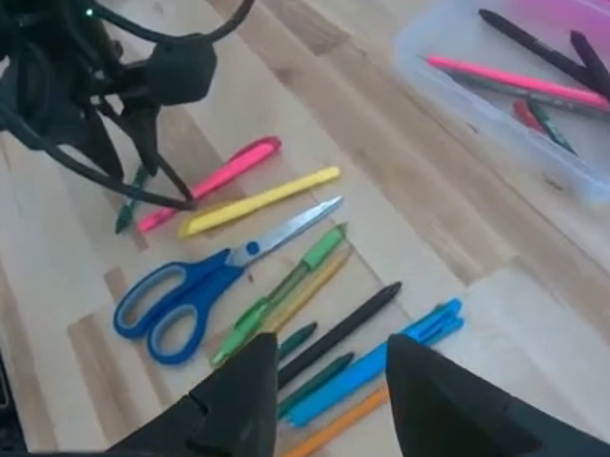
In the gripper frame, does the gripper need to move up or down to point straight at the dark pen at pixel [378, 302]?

Down.

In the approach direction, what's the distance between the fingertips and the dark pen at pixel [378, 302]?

About 0.215 metres.

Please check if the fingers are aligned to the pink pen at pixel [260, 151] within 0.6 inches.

No.

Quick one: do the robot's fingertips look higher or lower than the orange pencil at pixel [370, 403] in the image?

Higher.

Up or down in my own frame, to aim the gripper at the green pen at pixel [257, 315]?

Down.

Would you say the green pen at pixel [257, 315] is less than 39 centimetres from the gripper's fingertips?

Yes.

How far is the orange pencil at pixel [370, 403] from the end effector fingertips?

About 0.218 metres.

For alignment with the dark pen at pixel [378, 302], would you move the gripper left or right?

Right.

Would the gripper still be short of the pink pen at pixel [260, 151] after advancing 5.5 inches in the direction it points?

Yes.

